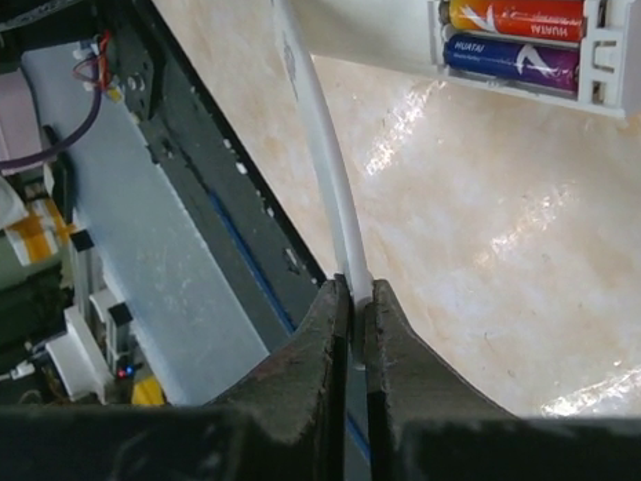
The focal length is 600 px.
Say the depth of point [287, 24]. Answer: About 19.3 cm
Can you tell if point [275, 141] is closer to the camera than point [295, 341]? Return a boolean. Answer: False
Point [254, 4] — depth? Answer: About 29.0 cm
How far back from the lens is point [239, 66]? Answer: About 32.8 cm
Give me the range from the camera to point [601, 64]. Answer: About 13.0 cm
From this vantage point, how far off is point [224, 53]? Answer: About 33.6 cm
